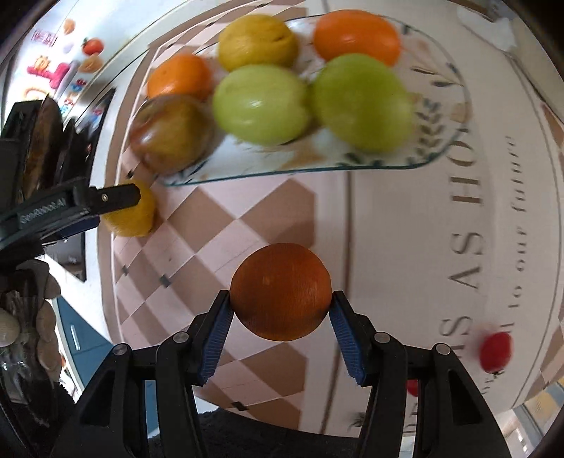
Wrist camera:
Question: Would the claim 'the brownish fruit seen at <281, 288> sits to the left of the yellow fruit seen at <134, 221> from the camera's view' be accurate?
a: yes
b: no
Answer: b

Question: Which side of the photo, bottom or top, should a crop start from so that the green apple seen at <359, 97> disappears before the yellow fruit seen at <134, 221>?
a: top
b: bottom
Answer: a

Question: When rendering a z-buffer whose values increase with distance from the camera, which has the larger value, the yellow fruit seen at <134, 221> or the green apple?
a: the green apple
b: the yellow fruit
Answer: b

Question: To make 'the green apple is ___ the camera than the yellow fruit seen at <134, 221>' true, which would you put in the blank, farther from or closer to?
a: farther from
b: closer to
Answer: b

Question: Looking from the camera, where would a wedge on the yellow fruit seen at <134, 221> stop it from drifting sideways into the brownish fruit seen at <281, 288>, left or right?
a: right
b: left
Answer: a

